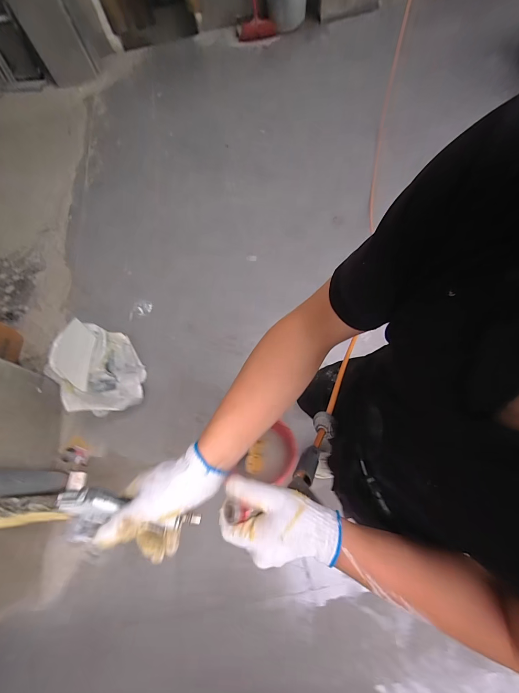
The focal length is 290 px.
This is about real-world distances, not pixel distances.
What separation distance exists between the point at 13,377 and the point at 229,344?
991mm

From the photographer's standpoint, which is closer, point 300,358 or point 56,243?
point 300,358

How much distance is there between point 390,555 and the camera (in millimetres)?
340

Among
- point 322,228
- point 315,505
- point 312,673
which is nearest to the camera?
point 315,505

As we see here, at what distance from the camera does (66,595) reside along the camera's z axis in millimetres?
1122

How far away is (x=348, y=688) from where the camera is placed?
1.06 meters

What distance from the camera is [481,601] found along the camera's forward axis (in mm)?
294

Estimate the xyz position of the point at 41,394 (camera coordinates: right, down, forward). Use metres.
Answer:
(-1.055, 0.230, 1.412)

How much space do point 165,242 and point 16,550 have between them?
5.487ft

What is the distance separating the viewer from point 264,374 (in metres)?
0.37

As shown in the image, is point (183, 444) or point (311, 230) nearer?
point (183, 444)

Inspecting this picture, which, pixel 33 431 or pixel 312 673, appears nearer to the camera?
pixel 312 673

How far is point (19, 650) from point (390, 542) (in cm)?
181.0

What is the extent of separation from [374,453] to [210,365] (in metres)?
1.27

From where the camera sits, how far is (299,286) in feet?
5.89

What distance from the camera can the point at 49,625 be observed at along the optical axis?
1.20 metres

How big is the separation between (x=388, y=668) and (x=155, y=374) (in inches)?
59.16

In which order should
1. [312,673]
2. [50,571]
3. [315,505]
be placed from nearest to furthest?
[315,505] → [312,673] → [50,571]

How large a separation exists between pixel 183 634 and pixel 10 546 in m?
0.79

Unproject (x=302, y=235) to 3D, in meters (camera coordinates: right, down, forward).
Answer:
(0.256, -0.656, 1.726)

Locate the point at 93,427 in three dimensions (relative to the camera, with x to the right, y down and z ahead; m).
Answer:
(-0.816, 0.396, 1.434)

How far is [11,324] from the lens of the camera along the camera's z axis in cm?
171.1

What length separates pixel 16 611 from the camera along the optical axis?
45.27 inches
